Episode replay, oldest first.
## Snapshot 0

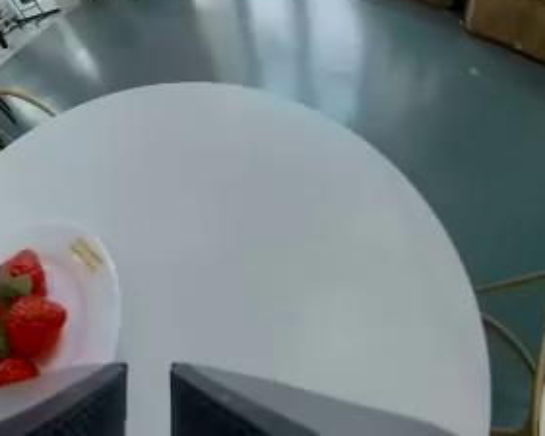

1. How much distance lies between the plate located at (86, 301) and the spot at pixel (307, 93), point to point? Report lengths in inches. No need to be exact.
54
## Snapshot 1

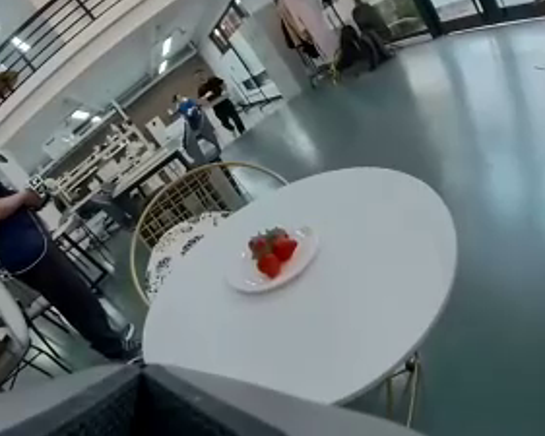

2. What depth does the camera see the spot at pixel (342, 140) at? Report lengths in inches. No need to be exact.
109
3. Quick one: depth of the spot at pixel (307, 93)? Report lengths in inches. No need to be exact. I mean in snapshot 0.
53
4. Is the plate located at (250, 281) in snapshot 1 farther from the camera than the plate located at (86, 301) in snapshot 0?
yes
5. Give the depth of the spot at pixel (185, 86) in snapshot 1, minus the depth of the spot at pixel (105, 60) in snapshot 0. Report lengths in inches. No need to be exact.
152
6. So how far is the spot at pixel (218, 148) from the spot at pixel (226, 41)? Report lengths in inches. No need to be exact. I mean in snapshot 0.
75
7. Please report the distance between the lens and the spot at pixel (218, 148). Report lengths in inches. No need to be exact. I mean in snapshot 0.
8
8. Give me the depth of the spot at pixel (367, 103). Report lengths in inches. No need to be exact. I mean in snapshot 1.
120
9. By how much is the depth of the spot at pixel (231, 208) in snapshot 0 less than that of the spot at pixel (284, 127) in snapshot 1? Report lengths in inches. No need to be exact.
155
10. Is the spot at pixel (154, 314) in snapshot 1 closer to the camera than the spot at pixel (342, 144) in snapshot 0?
no
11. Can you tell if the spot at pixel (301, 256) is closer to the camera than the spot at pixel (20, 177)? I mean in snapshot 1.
yes
